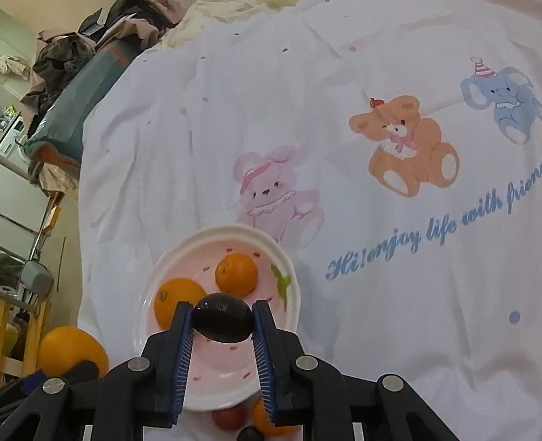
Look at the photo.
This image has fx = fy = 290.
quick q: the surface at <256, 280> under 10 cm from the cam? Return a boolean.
false

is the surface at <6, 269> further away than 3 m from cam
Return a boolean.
false

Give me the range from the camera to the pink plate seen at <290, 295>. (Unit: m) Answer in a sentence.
The pink plate seen at <290, 295> appears at a camera distance of 0.248 m.

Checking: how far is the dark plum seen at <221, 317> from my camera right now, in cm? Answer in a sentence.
The dark plum seen at <221, 317> appears at a camera distance of 11.0 cm.

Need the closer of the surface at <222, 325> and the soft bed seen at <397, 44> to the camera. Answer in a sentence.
The surface at <222, 325> and the soft bed seen at <397, 44> differ in depth, and the closer of them is the surface at <222, 325>.

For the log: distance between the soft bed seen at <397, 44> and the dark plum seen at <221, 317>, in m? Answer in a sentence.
As the crow flies, the soft bed seen at <397, 44> to the dark plum seen at <221, 317> is 0.430 m.

